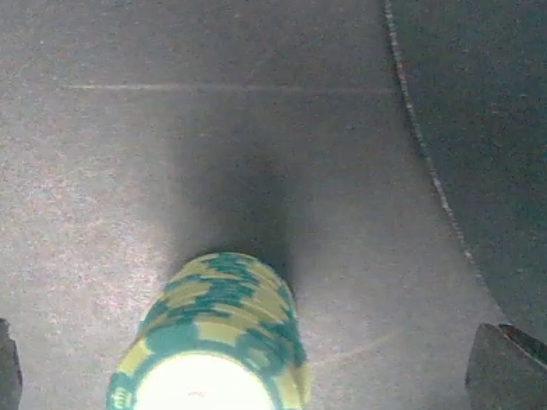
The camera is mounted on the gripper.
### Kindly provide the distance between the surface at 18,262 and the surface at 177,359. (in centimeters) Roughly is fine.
8

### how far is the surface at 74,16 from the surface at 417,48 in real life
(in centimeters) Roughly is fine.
10

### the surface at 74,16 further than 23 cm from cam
no

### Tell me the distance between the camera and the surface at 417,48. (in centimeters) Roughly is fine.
15

